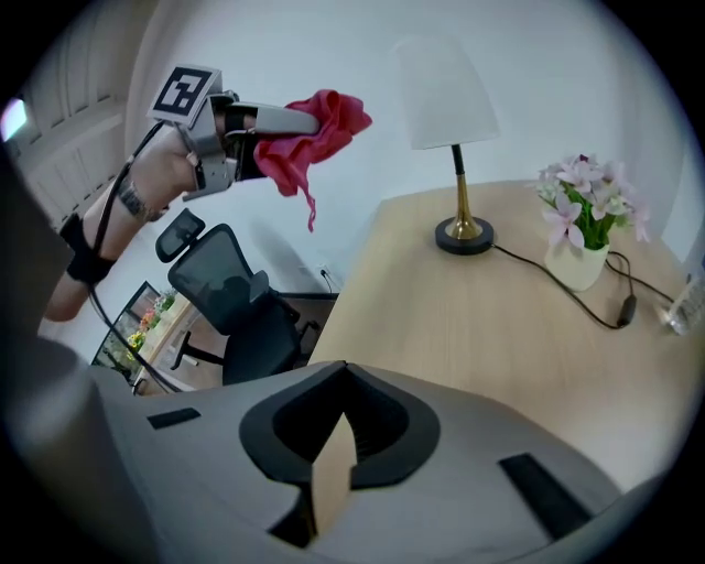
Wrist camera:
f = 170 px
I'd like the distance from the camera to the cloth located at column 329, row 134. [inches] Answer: about 6 inches
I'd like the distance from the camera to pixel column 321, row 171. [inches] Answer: about 27 inches
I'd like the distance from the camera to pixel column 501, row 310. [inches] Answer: about 8 inches
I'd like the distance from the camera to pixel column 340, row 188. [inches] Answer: about 29 inches
